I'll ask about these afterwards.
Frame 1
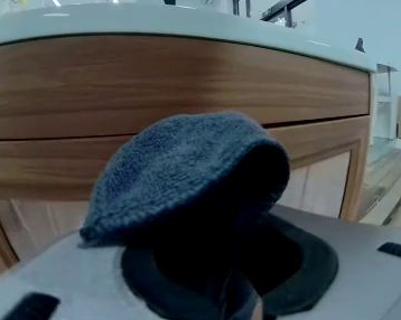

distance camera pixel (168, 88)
~0.113 meters.
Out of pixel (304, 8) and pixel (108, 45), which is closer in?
Pixel (108, 45).
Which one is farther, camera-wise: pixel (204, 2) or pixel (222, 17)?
Pixel (204, 2).
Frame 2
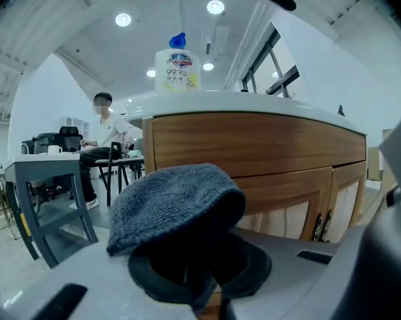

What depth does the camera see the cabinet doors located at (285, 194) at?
~0.122 meters.
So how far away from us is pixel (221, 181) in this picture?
~0.074 meters.
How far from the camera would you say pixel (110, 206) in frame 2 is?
~0.811 meters.
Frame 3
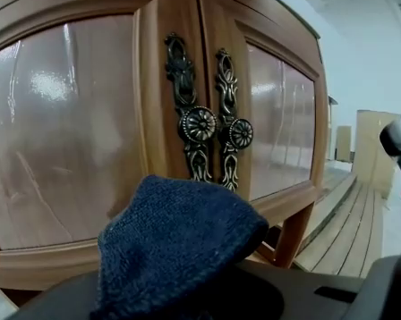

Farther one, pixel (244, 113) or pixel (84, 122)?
Pixel (244, 113).
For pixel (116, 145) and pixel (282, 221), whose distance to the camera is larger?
Pixel (282, 221).
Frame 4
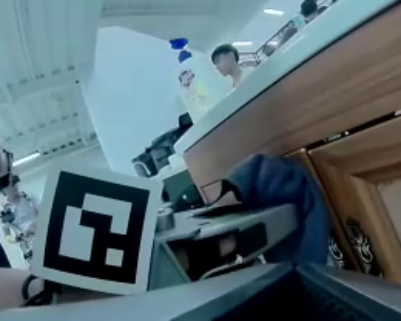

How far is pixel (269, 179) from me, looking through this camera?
~0.199 meters.
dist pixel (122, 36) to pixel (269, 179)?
~4.758 meters.
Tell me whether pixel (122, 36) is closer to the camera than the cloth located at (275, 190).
No.
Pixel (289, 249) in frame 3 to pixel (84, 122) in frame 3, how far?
~0.485 meters.
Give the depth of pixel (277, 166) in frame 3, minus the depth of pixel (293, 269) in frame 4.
0.073 meters.
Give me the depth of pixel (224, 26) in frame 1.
~0.104 meters.
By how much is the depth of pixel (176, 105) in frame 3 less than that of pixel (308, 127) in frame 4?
0.111 meters.
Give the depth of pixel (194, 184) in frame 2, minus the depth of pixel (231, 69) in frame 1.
-0.045 meters.
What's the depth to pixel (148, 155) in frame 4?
~3.083 meters.
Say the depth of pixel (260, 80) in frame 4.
~0.232 meters.
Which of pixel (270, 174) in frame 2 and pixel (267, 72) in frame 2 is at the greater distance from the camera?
Pixel (267, 72) in frame 2.
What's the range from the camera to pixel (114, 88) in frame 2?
~4.025 meters.
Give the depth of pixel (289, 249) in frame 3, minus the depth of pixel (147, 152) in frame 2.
0.183 meters.
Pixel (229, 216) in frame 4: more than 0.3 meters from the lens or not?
No.
